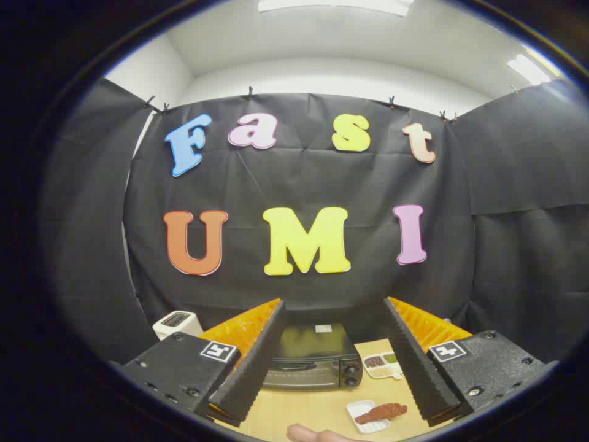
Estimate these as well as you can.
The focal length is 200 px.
<question>ok so the white divided plate and the spot at (200, 170), which one is further away from the camera in this shot</question>
<answer>the spot at (200, 170)</answer>
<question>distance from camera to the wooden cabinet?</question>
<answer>I don't see any wooden cabinet in this image.</answer>
<question>How far away does the spot at (301, 317) sit from the point where this was shot?</question>
<answer>Around 0.730 metres.</answer>
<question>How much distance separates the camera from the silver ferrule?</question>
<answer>I don't see a silver ferrule.</answer>
